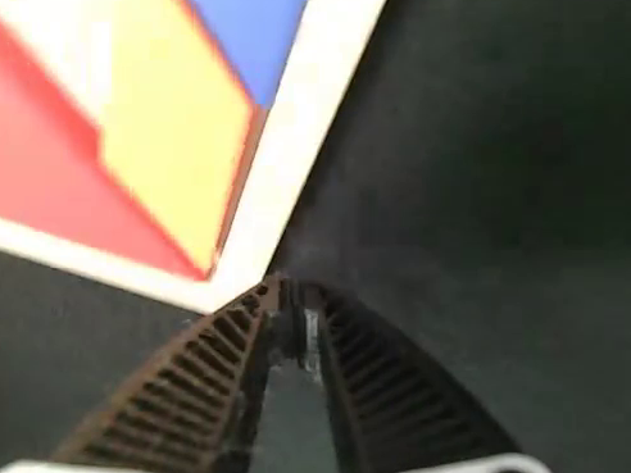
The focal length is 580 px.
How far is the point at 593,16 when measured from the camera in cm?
9.3

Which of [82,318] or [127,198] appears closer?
[127,198]

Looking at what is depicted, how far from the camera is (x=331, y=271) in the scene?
14.4cm

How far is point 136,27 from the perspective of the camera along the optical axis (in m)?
0.10

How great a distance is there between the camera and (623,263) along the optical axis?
12.8 cm

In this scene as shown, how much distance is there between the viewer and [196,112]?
0.375ft

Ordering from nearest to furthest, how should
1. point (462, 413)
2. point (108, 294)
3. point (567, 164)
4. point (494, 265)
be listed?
point (462, 413)
point (567, 164)
point (494, 265)
point (108, 294)

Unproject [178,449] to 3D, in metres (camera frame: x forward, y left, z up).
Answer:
(0.086, 0.020, -0.031)

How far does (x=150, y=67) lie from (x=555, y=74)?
0.07 meters

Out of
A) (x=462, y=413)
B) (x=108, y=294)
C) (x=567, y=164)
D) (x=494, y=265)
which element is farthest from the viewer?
(x=108, y=294)

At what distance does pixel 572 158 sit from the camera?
0.11 metres

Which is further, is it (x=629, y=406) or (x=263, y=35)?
(x=629, y=406)

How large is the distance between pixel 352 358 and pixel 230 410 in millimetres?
25

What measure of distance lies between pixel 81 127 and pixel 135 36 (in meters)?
0.03

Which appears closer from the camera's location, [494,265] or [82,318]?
[494,265]

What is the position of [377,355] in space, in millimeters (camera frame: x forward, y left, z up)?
(106, -11, -22)

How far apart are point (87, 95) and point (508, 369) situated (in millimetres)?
126

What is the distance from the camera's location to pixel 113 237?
0.14 m

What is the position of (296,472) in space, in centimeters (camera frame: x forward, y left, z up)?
(22.1, 0.7, -8.8)

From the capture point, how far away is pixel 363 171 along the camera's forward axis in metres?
0.12

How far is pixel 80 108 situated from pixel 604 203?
0.354ft

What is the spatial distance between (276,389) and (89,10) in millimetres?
124

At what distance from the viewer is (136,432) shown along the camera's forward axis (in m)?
0.09
